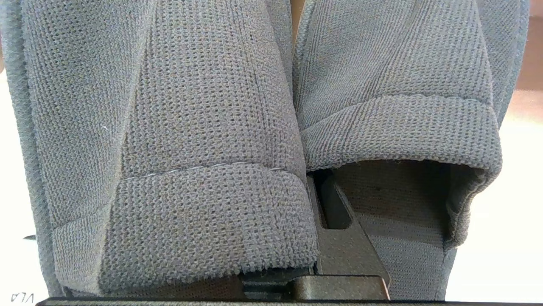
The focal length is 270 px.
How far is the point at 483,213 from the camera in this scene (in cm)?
73.6

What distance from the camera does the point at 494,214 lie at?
73.7 centimetres

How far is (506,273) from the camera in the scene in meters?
0.67

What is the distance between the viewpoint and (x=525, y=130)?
2.836 ft

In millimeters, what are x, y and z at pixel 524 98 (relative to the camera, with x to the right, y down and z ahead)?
(854, -180, 916)

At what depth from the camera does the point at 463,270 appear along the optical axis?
0.67m

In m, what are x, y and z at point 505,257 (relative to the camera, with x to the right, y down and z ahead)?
(0.597, 0.270, 0.689)

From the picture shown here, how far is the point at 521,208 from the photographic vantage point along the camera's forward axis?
2.468ft

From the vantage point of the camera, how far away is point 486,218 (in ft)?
2.40

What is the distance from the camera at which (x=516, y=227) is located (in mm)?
727

